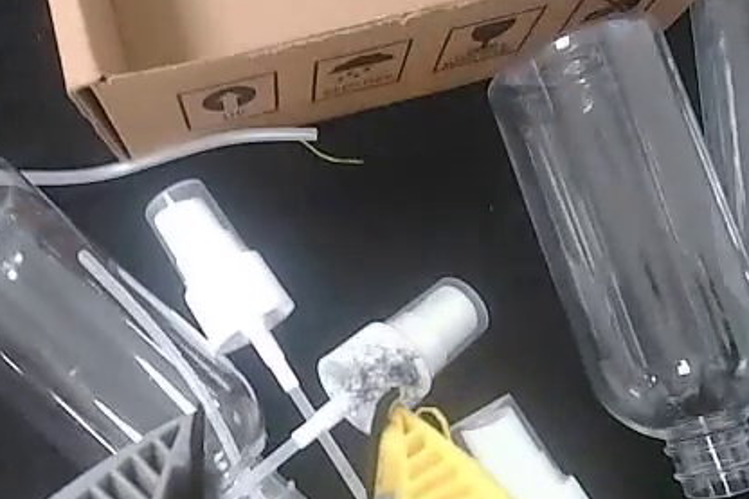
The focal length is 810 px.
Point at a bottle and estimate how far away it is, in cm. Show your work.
Location: (672, 328)
Edges: (564, 36), (733, 495)
Apparent size = √((733 - 564)² + (495 - 36)²) = 489 px
Actual size ≈ 11.6 cm
Depth = focal length × actual size / apparent size = 810 × 11.6 / 489 = 19.2 cm
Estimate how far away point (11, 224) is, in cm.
19.3
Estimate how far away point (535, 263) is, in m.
0.23
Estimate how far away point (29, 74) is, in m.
0.25
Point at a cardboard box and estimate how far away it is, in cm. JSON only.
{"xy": [207, 13], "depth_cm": 24.6}
